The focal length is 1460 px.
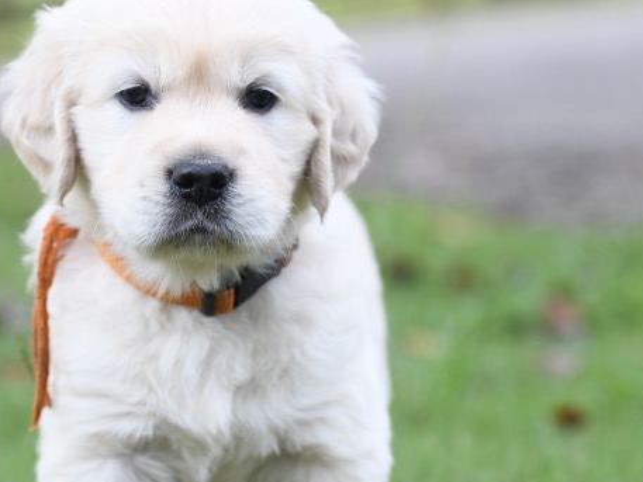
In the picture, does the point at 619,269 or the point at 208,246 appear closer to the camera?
the point at 208,246

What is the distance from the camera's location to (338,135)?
251cm

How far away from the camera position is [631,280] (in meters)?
5.15

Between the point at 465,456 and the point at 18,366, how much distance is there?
152 cm

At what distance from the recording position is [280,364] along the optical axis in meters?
2.36

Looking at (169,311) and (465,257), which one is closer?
(169,311)

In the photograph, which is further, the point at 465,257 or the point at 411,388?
the point at 465,257

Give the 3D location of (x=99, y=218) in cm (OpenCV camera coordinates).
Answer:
(-37, -4, 244)

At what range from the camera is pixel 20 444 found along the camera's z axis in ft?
12.2

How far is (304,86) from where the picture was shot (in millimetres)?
2418

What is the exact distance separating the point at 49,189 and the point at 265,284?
15.5 inches

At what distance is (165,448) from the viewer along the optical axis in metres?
2.37

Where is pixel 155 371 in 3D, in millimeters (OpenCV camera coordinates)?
(-264, 209, 2319)

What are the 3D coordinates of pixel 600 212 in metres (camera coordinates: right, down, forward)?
(1.19, -0.12, 6.43)

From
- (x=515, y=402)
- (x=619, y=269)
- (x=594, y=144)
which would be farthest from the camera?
(x=594, y=144)

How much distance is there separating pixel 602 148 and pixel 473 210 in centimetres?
134

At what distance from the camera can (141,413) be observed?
230 cm

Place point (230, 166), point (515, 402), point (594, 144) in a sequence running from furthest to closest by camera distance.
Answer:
point (594, 144)
point (515, 402)
point (230, 166)

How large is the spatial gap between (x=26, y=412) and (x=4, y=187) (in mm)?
3348

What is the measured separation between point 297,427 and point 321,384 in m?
0.08

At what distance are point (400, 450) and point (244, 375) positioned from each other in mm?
1390

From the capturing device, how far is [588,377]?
14.1 ft

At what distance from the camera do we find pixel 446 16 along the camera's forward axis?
51.9 feet
